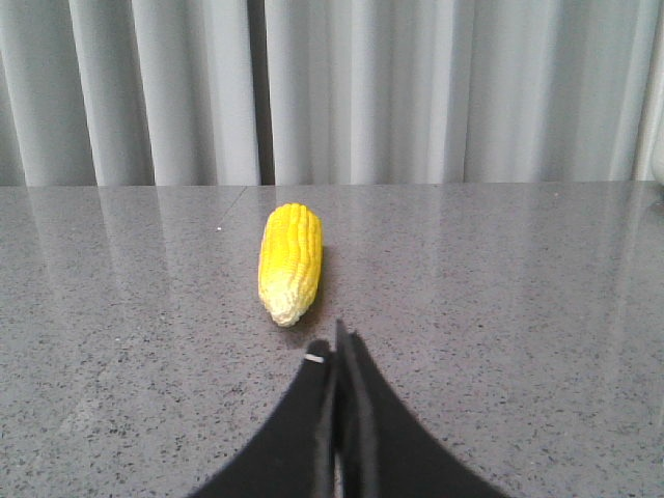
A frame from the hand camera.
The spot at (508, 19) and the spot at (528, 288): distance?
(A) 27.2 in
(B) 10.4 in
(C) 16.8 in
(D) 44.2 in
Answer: C
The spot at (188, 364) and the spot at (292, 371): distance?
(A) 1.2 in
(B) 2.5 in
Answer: B
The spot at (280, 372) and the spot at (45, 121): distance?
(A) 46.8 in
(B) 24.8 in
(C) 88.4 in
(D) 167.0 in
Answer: B
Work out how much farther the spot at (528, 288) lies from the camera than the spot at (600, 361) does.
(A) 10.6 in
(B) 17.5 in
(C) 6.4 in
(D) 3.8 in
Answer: D
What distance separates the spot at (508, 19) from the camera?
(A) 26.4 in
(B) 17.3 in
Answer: A
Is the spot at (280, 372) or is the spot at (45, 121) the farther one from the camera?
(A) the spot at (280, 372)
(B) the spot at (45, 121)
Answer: B
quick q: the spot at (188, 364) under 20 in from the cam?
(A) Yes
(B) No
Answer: A
